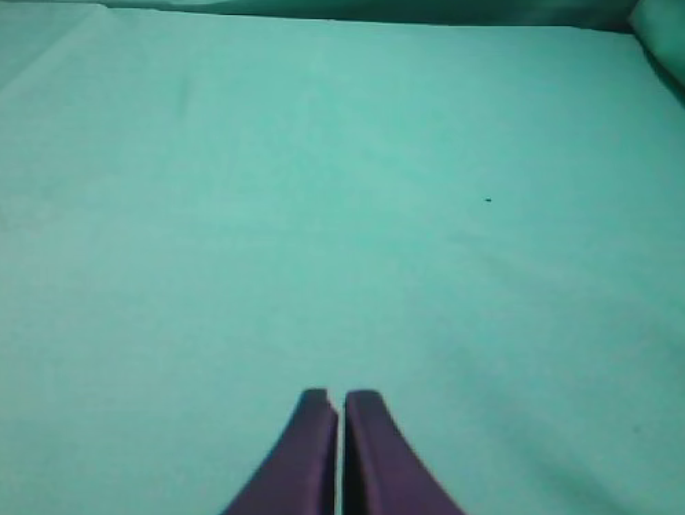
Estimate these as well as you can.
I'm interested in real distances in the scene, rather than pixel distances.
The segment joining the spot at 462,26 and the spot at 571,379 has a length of 17 inches.
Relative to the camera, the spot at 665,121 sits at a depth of 19 inches.
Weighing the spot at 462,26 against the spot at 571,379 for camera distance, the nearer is the spot at 571,379.
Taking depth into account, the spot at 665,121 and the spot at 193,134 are 13 inches apart.
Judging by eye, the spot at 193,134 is 19 inches from the camera.
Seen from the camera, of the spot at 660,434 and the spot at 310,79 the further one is the spot at 310,79.
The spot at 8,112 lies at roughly 20 inches from the camera.
